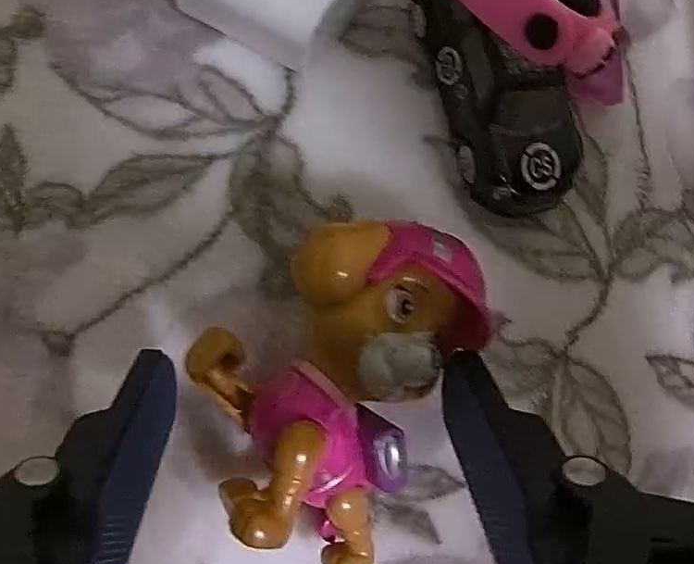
Q1. What distance separates pixel (303, 344) from the camera (centimetres)? Return JSON.
A1. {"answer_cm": 13.8}

Q2. does pixel (496, 288) sit further than 20cm away from the lens
Return JSON.
A2. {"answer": false}

Q3. How far does pixel (335, 148) lie from the point of view of this shot (centimetres)? Return JSON.
A3. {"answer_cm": 14.3}

Q4. Find the depth of pixel (322, 401). Give it in centimetres. Return JSON.
A4. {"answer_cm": 10.7}

Q5. I want to know how far pixel (528, 139) is from the camera. Give it in centimetres. Return JSON.
A5. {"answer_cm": 13.3}

Q6. the depth at pixel (204, 433) (centimetres)? Return JSON.
A6. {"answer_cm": 13.3}

Q7. How far back from the lens is pixel (109, 83) (centimetres)? Return JSON.
A7. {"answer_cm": 13.7}

